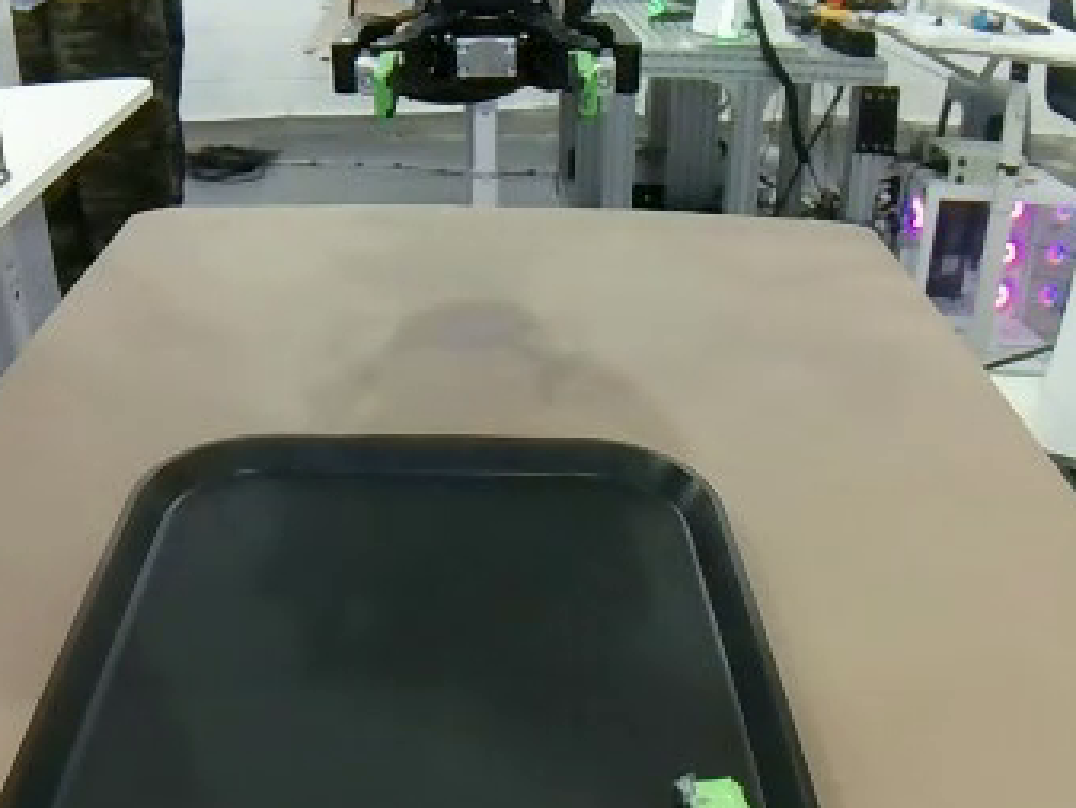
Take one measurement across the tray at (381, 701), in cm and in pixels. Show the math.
Actual size ≈ 26.9 cm
Edges: (7, 780), (806, 780)
Apparent size = 806 − 7 = 799 px
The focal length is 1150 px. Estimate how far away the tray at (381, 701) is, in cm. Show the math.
Distance = focal length × actual size ÷ apparent size = 1150 × 26.9 ÷ 799 = 38.7 cm
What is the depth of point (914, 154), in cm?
225.1
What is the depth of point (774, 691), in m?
0.39
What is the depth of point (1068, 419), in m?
0.73
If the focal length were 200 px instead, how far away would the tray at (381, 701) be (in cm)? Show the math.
Distance = focal length × actual size ÷ apparent size = 200 × 26.9 ÷ 799 = 6.7 cm
